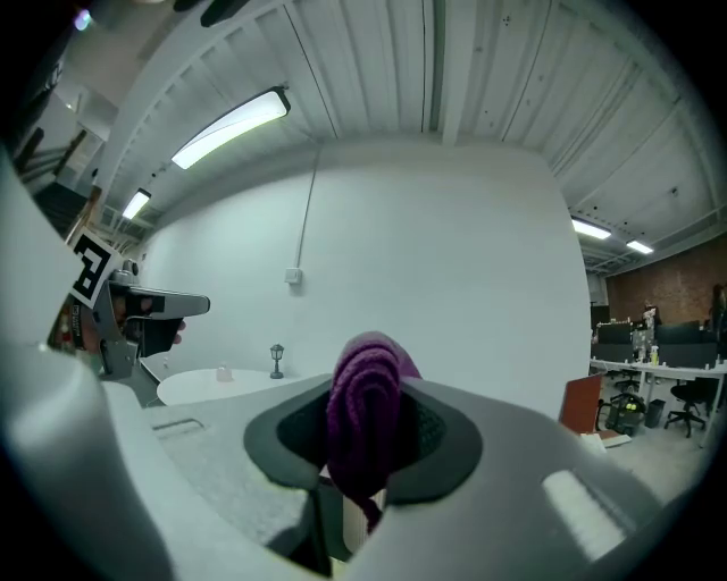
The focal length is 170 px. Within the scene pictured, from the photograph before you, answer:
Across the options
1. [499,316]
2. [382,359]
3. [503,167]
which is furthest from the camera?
[503,167]

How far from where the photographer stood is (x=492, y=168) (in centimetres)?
89.2

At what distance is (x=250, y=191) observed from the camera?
1.221 meters

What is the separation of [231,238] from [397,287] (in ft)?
4.392

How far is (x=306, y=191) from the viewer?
1097mm

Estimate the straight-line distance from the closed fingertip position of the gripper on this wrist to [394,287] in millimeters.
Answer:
779

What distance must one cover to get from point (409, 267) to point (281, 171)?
4.369 ft

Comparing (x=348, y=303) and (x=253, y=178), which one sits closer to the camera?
(x=348, y=303)

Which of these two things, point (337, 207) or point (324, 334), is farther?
point (337, 207)

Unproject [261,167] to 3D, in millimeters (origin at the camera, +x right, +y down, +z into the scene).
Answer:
(-968, -1160, 1272)

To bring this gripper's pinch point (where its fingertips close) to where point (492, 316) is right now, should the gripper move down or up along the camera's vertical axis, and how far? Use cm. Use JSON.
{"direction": "down", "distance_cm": 8.5}

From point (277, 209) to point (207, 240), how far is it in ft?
2.736

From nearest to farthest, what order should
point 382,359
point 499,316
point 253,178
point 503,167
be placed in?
point 382,359 < point 499,316 < point 503,167 < point 253,178

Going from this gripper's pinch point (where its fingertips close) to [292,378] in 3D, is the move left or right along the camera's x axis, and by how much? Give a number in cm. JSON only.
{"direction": "left", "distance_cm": 38.5}

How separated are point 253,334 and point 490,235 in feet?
5.082

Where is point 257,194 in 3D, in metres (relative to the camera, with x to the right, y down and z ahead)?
(-0.897, -0.799, 1.192)

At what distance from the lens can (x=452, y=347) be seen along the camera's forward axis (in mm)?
757

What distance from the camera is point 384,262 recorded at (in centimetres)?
90.0

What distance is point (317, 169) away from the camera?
44.30 inches

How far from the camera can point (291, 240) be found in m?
1.033

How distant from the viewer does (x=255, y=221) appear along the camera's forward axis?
3.707ft

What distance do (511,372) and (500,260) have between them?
606 mm

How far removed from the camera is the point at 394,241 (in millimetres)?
912

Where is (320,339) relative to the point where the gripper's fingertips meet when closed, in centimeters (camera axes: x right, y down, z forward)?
(-22.4, 22.1, 77.6)

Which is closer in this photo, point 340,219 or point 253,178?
point 340,219

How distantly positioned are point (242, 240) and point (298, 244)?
534 millimetres

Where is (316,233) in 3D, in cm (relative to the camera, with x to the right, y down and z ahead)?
(-29.4, -34.8, 100.9)
